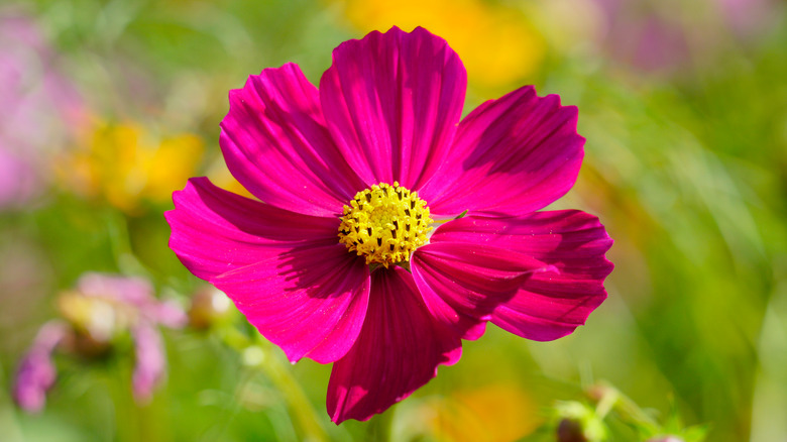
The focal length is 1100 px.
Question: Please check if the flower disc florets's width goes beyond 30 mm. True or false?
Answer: False

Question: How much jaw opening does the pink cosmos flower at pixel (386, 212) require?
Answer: Around 73 mm

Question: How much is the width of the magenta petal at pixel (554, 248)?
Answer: Around 22 mm

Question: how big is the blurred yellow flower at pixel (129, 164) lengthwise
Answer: Around 38 mm

